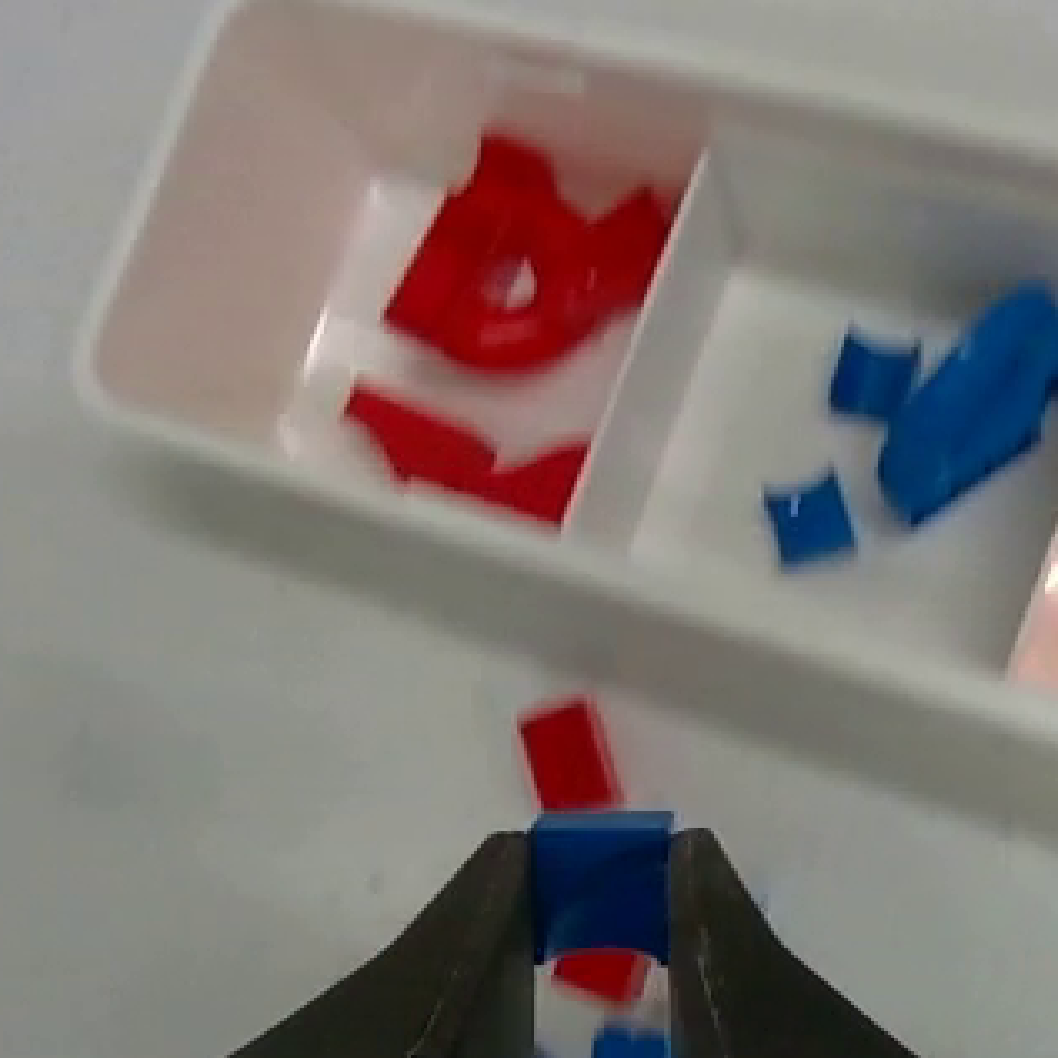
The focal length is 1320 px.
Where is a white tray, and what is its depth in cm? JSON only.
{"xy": [298, 161], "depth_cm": 29.4}
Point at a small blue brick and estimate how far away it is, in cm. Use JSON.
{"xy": [625, 1056], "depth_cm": 27.1}
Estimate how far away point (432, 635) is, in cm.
30.0
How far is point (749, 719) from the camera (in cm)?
27.9
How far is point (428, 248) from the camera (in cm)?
28.5
